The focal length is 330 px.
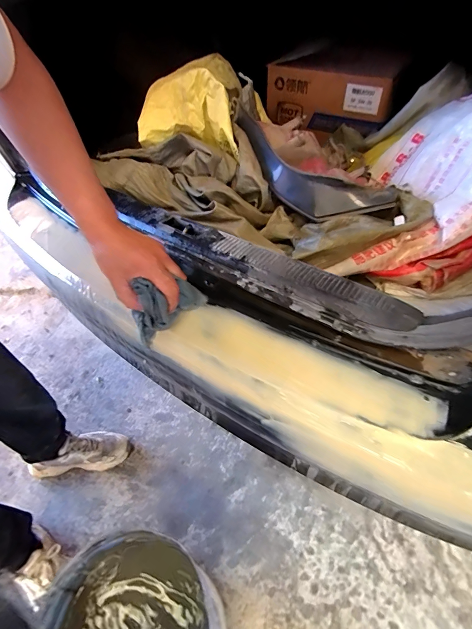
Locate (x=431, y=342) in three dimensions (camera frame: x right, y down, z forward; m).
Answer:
(0.207, 0.030, 0.349)

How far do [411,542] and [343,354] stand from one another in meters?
0.712

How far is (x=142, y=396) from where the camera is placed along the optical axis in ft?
3.766

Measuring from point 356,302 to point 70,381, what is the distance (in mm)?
1142

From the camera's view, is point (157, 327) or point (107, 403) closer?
point (157, 327)

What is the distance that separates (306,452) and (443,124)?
2.400 feet

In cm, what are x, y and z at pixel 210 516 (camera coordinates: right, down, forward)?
(-6.7, 53.7, 87.5)

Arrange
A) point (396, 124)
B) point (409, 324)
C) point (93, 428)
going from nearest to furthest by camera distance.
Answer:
point (409, 324), point (396, 124), point (93, 428)

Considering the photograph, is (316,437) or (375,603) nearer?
(316,437)

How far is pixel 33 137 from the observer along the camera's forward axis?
0.379 m

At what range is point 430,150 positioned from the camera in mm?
674

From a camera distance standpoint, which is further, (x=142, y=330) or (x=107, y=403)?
(x=107, y=403)

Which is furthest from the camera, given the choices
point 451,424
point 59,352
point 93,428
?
point 59,352

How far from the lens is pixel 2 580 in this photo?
299 millimetres

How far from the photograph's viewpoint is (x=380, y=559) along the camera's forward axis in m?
0.790

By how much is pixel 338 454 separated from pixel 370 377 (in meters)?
0.100

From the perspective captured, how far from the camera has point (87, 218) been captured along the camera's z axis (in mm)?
410

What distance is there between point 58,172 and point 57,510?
92.3 centimetres

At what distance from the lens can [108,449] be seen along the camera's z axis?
3.166 feet

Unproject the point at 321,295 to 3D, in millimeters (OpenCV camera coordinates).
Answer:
(109, -25, 424)

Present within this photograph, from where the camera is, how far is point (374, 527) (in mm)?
834

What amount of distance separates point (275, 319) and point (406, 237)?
13.15 inches

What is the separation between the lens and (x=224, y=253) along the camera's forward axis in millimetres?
493
